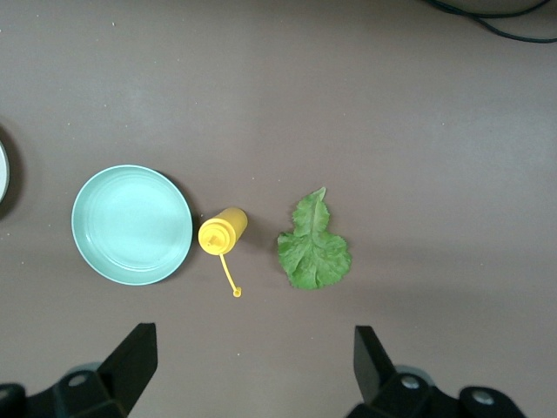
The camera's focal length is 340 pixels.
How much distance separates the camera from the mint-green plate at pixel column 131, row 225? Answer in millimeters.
561 mm
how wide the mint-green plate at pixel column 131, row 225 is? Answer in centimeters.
19.9 cm
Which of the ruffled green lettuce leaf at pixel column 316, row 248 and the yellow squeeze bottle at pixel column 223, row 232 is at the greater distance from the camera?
the ruffled green lettuce leaf
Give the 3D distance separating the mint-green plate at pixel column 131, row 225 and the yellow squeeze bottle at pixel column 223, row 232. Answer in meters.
0.231 m
